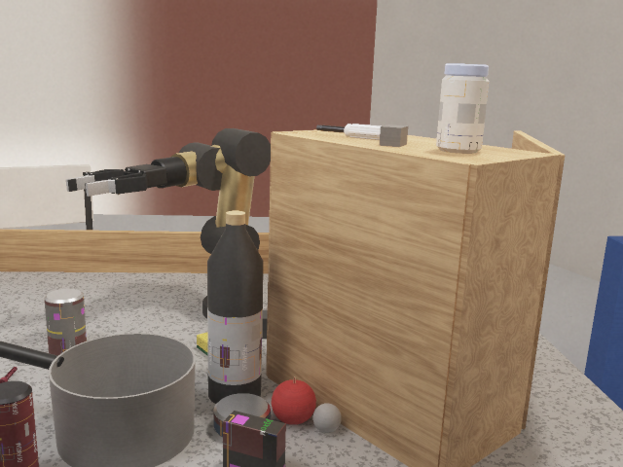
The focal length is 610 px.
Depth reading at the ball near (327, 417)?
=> roughly 0.902 m
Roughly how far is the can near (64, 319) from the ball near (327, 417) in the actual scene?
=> roughly 0.507 m
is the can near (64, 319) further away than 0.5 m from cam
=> yes
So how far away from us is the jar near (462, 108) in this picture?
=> roughly 0.785 m
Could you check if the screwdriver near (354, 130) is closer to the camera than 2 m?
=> yes
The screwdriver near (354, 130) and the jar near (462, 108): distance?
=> roughly 0.196 m
